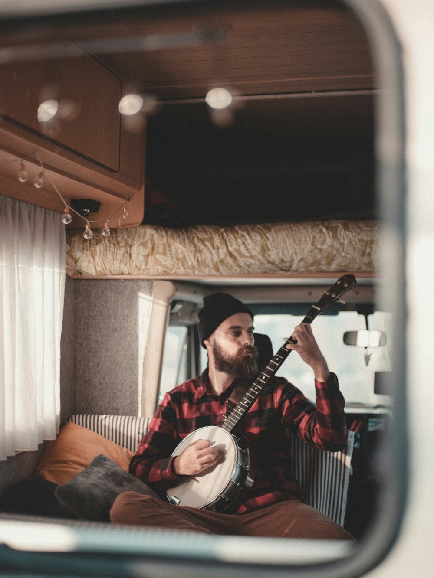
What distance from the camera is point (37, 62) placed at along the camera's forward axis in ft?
5.79

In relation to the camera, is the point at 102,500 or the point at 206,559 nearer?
the point at 206,559

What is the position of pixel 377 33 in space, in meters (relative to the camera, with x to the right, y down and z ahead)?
(0.22, -0.35, 0.72)

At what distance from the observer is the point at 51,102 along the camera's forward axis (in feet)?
5.90

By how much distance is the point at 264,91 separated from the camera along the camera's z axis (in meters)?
2.58

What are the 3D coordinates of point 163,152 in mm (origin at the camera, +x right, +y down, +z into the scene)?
(-347, -885, 3385)

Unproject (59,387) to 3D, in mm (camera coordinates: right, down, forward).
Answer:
(-812, 509, 2689)

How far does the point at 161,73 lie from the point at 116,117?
0.29 meters

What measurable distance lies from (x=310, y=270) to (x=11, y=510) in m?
1.83

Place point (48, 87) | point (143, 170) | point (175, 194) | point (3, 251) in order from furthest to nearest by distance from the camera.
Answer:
point (175, 194) → point (143, 170) → point (3, 251) → point (48, 87)

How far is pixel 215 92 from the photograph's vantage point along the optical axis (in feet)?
8.82

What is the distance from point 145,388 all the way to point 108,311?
0.51 metres

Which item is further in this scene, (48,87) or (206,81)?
(206,81)

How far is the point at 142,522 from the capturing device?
1506mm

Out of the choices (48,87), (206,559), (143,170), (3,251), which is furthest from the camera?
(143,170)

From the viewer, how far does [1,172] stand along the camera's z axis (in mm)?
2078

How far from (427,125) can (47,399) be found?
7.72ft

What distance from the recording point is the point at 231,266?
2.83 m

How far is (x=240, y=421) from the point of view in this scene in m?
2.13

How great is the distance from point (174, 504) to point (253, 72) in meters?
1.88

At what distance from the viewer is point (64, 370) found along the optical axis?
2.97m

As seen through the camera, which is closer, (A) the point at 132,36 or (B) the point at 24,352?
(A) the point at 132,36

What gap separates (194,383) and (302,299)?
1.33 meters
